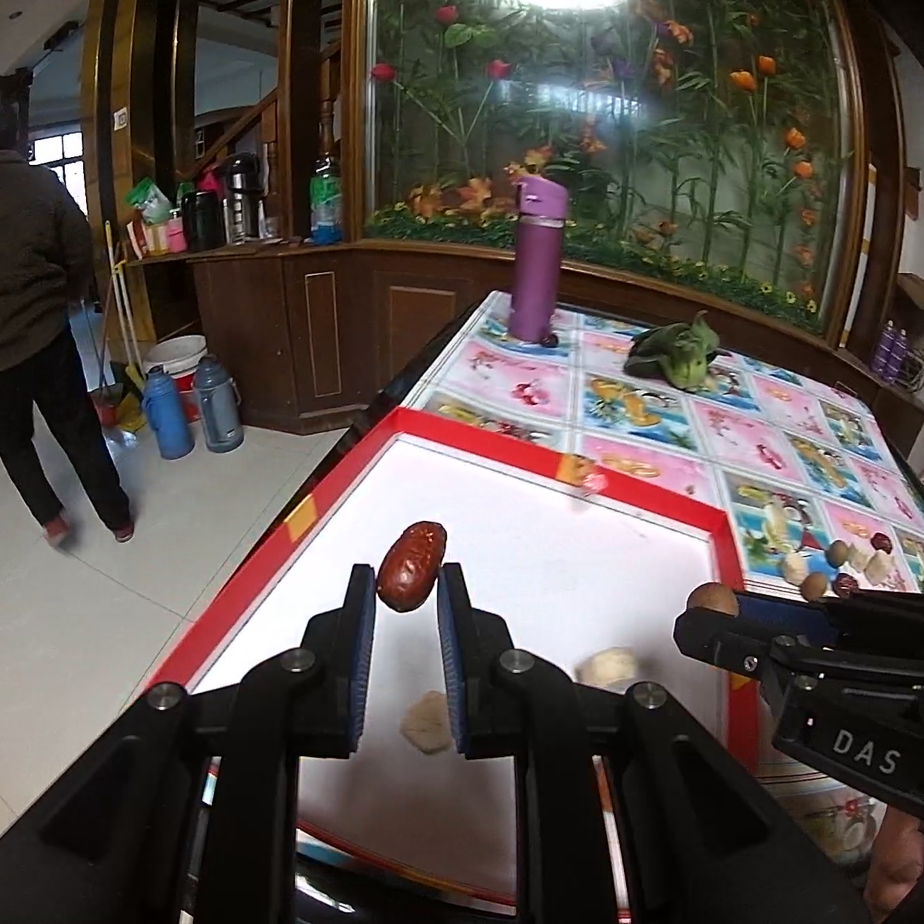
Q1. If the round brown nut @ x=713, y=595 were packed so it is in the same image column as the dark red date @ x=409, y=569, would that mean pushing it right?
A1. No.

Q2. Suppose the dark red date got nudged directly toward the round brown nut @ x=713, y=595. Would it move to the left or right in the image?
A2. Right.

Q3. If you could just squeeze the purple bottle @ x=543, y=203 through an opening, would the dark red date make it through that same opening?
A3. Yes.

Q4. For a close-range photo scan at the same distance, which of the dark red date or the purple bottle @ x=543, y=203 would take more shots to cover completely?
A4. The purple bottle.

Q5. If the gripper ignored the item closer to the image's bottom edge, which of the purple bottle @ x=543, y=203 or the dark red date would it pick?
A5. The purple bottle.

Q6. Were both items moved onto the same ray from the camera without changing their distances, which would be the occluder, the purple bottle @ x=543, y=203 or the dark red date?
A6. The dark red date.

